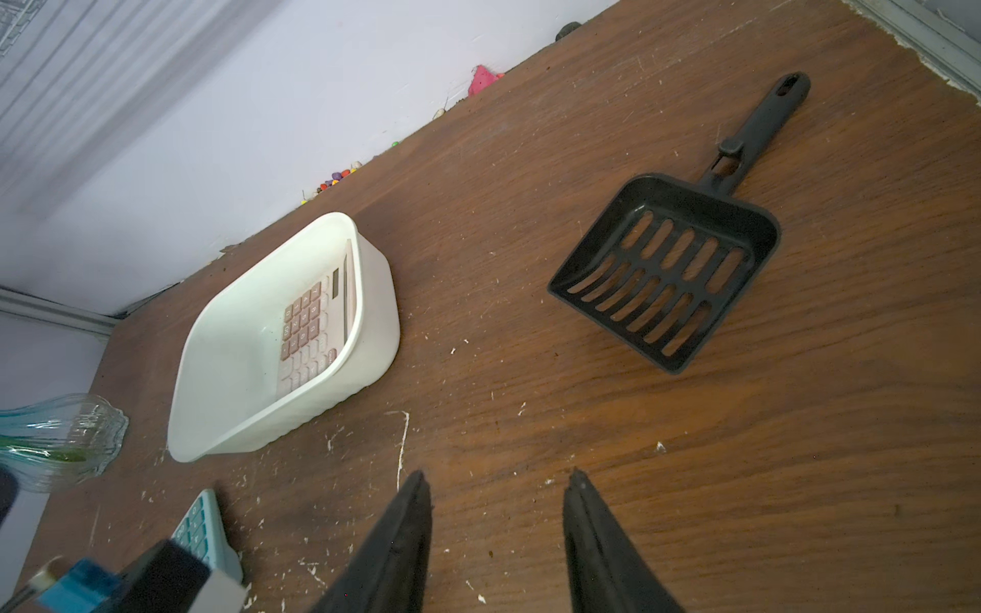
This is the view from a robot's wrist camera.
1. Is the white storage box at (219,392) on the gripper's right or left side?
Left.
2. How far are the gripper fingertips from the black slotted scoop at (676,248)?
Roughly 215 mm.
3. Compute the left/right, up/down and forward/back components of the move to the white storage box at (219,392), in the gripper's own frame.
291 mm to the left; 157 mm down; 218 mm forward.
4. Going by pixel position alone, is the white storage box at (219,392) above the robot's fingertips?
Yes.
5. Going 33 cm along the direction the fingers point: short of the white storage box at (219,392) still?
No.
